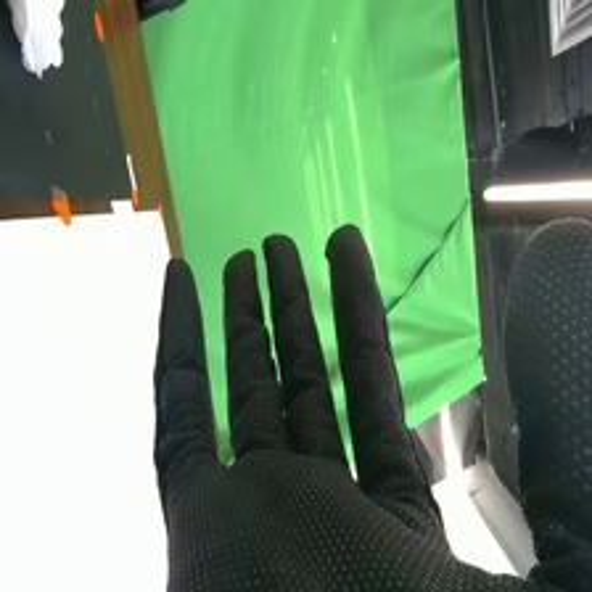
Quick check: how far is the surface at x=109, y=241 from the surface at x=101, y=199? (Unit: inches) 1.0
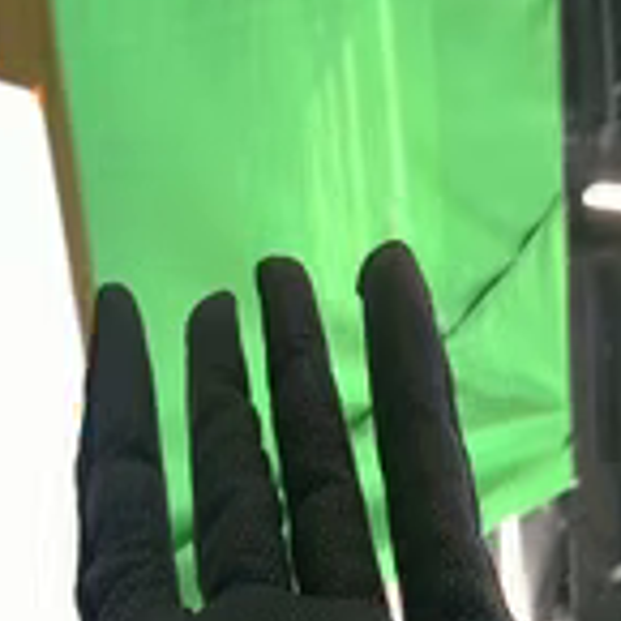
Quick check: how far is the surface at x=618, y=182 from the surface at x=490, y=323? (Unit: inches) 57.6
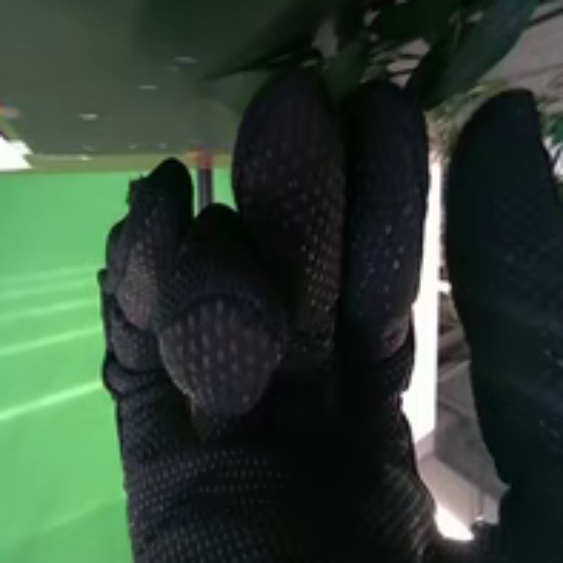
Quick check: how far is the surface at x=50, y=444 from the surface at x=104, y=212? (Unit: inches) 18.9
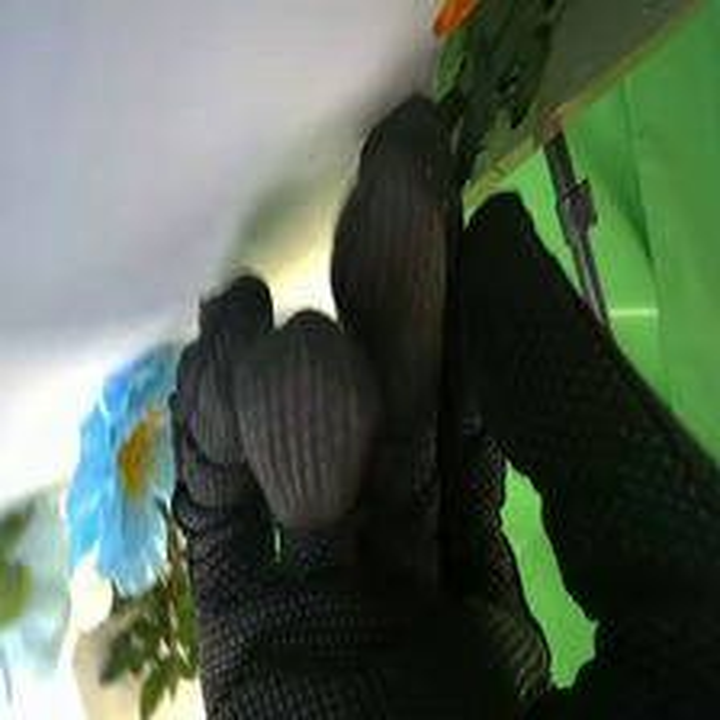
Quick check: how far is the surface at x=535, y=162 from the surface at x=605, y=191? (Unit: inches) 8.4
